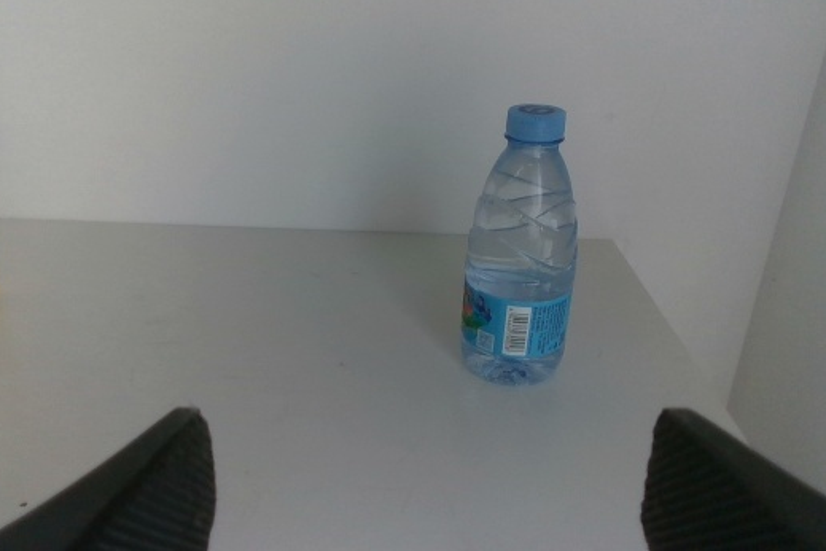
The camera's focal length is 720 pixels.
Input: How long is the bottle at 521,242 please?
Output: 16.6 cm.
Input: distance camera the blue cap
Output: 38.4 cm.
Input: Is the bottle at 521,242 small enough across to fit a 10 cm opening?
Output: Yes.
